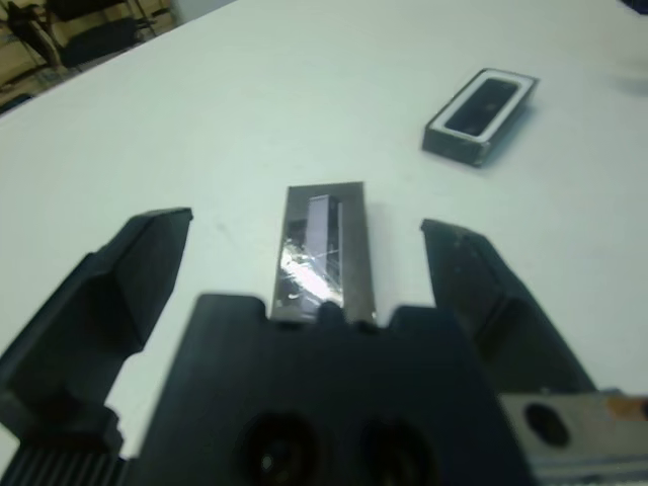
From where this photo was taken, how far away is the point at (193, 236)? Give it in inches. Around 9.1 in.
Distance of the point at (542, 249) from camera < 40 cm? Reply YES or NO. YES.
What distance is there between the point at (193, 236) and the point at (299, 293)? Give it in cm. It's about 11.4 cm.
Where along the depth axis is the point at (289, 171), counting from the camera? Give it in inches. It's roughly 10.2 in from the lens.
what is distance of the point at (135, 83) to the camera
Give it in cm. Roughly 42.0 cm from the viewpoint.
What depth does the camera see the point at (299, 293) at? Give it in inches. I'd estimate 6.3 in.
